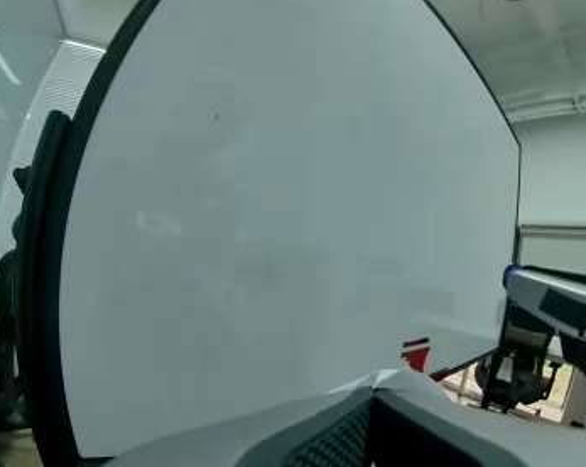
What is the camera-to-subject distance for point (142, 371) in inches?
8.77

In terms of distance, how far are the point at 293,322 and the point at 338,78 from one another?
13.16 inches

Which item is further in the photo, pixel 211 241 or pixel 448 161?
pixel 448 161

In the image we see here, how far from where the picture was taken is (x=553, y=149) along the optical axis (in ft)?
5.24

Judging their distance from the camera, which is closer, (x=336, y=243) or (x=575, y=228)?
(x=336, y=243)

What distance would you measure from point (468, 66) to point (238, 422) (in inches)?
36.71

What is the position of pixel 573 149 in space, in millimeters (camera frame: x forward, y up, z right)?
(1410, 910, 2470)

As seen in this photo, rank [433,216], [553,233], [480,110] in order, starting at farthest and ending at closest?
[553,233] → [480,110] → [433,216]

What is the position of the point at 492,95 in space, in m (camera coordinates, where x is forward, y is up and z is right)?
(0.631, 0.492, 0.619)

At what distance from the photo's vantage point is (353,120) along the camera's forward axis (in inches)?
13.66

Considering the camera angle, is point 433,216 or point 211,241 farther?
point 433,216

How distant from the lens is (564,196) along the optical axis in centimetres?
145.0

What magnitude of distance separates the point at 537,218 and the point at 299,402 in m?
2.63

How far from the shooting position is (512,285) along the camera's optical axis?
0.15 meters

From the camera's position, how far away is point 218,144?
26.5cm

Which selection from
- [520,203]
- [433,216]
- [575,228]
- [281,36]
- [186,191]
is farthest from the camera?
[520,203]

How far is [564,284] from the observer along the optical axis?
0.11m

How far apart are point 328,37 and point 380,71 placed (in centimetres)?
10.7

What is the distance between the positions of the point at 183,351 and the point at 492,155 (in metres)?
0.88

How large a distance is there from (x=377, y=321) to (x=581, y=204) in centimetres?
250.2

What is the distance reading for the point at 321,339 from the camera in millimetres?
320

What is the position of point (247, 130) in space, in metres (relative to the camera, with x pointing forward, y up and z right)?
(0.278, 0.111, -0.052)

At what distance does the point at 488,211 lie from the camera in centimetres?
59.5
